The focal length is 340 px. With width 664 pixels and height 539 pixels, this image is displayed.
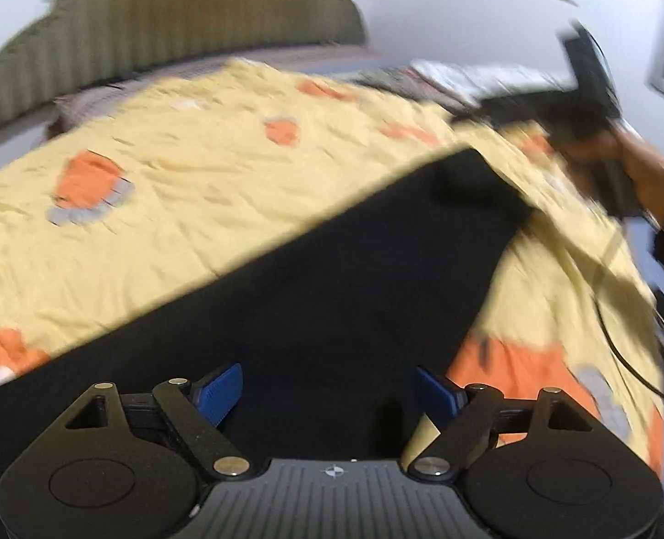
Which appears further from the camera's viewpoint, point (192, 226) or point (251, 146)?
point (251, 146)

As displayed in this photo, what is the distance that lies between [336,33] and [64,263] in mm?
1911

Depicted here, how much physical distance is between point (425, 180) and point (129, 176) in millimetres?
321

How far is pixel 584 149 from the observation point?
23.4 centimetres

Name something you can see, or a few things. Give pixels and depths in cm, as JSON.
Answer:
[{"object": "yellow bedspread", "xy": [191, 186], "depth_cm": 31.1}, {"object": "black pants", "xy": [337, 273], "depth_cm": 23.5}]

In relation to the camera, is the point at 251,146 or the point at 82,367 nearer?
the point at 82,367

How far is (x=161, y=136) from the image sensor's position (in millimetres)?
406

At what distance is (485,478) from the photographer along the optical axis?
52 mm

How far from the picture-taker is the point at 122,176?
1.055ft

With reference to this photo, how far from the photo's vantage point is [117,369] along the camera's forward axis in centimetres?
15.7

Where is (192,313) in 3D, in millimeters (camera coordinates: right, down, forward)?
(-86, 27, 196)

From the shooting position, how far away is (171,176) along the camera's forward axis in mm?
324

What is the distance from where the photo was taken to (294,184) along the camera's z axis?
0.324 metres

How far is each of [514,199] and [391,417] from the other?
0.291 m

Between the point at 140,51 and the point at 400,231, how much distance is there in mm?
1247

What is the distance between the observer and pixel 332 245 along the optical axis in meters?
0.256

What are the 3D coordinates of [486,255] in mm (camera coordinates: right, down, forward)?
(130, -13, 266)

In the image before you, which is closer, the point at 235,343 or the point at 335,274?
the point at 235,343
